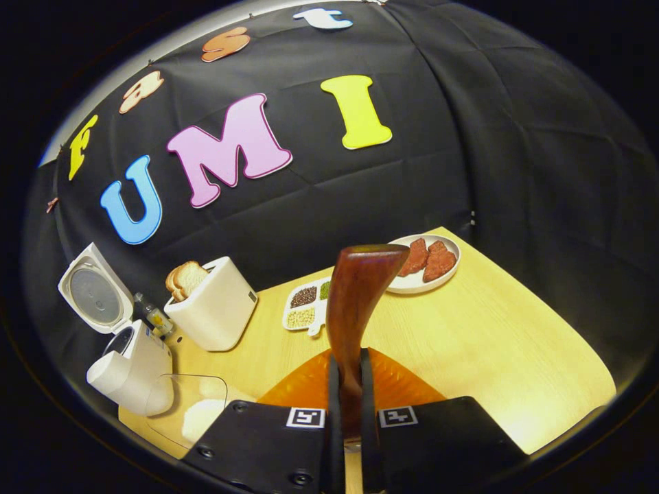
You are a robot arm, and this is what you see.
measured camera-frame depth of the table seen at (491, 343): 7.9in
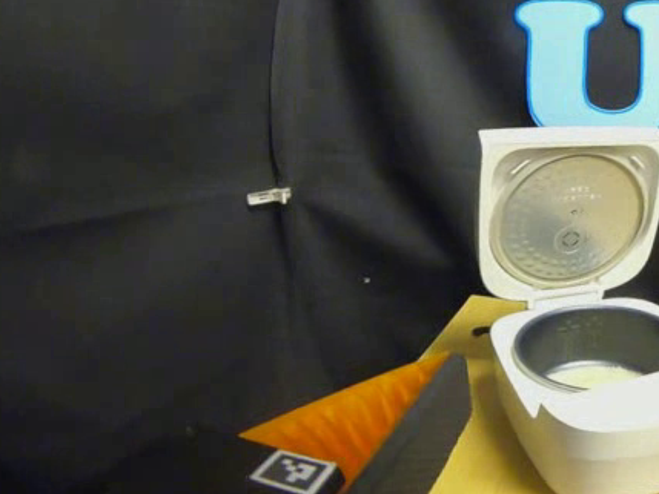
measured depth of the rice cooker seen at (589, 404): 14.5in
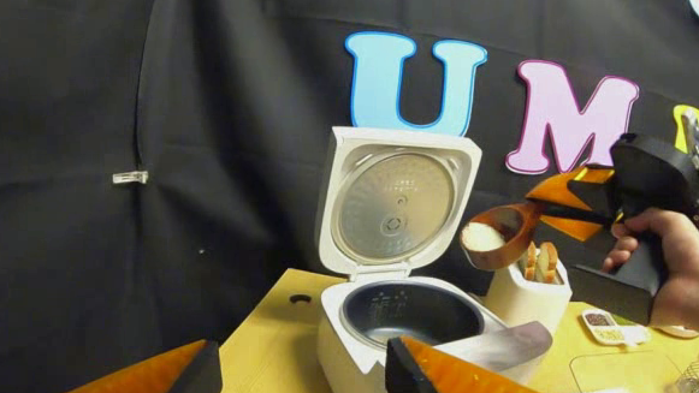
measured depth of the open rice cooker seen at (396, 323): 24.1in
